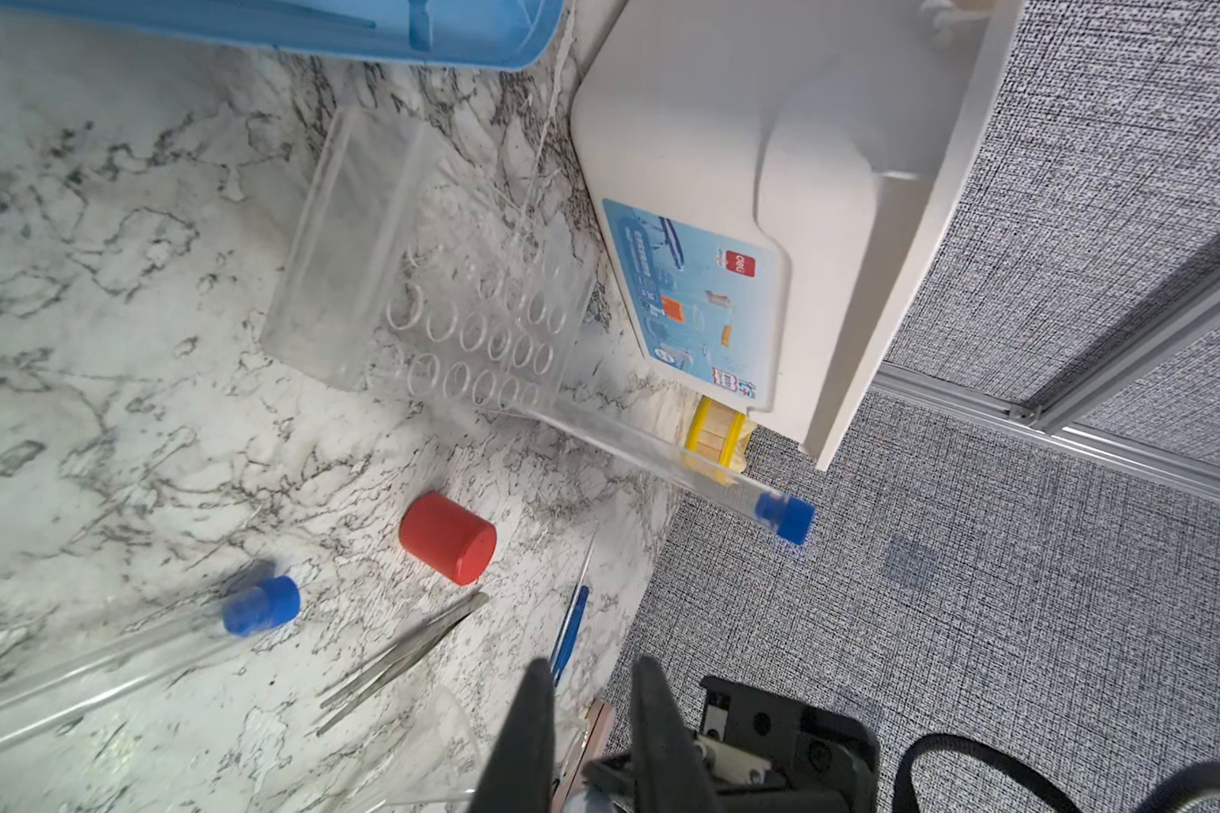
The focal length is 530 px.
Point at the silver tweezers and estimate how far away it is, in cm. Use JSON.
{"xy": [408, 649], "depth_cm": 28.0}
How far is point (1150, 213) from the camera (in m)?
0.522
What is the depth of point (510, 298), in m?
0.267
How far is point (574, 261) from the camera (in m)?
0.316
